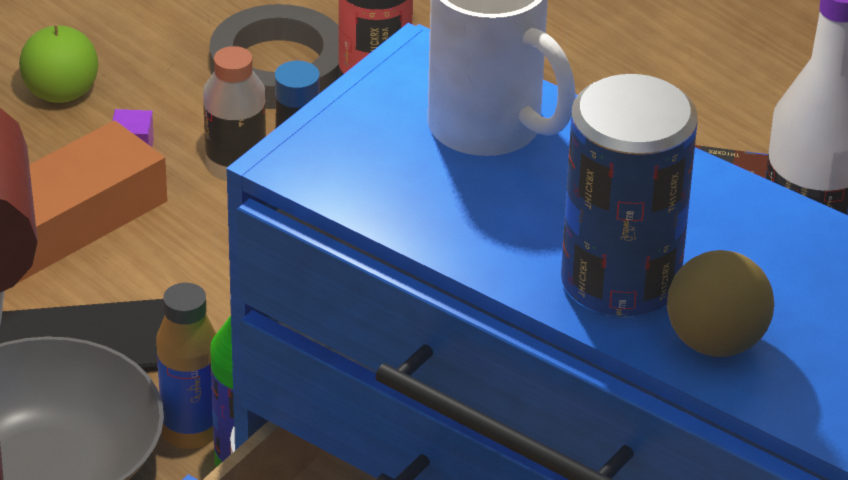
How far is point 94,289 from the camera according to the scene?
2.29m

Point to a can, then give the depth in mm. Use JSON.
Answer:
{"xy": [627, 194], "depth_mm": 1555}

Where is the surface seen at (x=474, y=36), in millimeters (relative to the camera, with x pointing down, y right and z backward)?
(-114, 28, -1667)

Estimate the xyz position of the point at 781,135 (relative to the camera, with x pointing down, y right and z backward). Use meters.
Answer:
(-0.076, 0.259, -2.155)

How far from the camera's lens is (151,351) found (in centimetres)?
222.5

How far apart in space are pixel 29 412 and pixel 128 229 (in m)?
0.22

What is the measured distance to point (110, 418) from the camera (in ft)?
7.10

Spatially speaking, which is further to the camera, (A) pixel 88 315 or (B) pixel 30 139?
(B) pixel 30 139

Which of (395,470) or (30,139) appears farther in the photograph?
(30,139)

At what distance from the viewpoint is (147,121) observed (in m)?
2.40

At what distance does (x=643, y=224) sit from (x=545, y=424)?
5.44 inches

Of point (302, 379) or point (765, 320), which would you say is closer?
point (765, 320)

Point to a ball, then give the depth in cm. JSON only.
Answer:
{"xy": [720, 303], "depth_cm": 155.6}

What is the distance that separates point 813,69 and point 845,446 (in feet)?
2.07

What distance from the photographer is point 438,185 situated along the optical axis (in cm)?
170.0

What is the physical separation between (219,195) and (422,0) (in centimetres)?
31.4

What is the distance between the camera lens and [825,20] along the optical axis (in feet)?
6.89

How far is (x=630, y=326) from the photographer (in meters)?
1.61

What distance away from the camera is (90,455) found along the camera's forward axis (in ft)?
7.04
